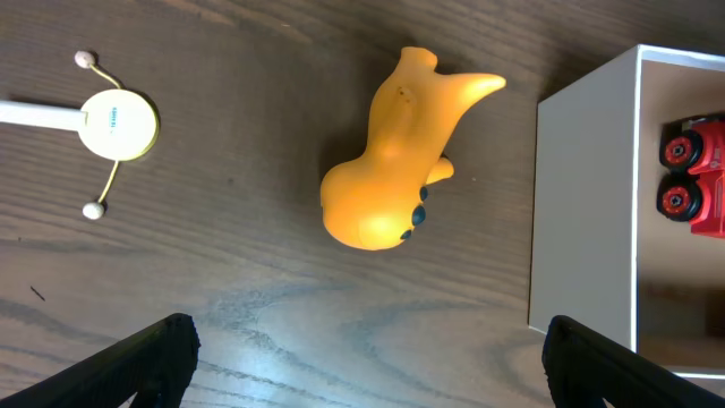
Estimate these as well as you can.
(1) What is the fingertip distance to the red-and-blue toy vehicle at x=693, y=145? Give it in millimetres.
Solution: 336 mm
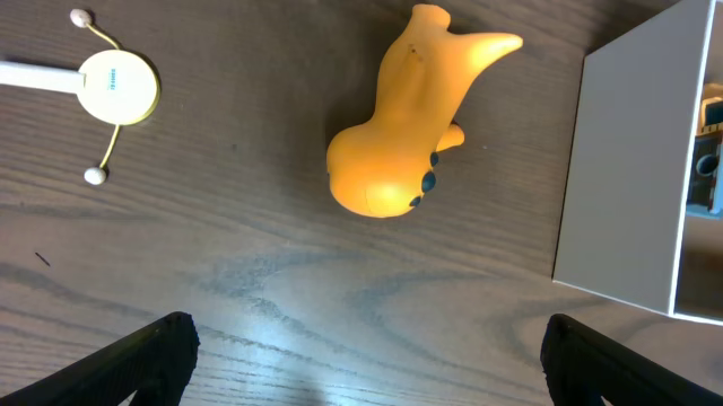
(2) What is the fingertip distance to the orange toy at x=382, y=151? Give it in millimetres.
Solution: 135 mm
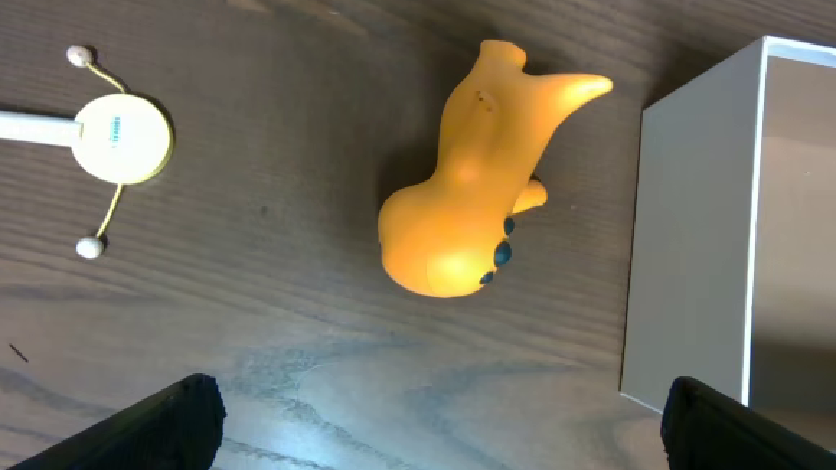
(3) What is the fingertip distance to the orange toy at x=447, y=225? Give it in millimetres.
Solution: 133 mm
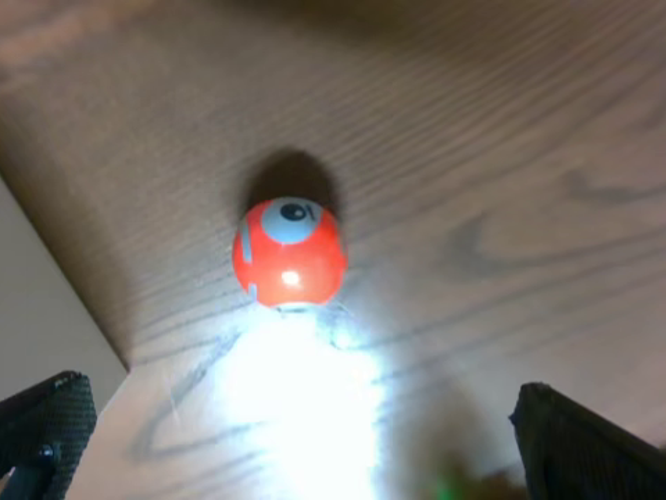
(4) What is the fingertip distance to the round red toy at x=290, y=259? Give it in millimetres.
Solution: 117 mm
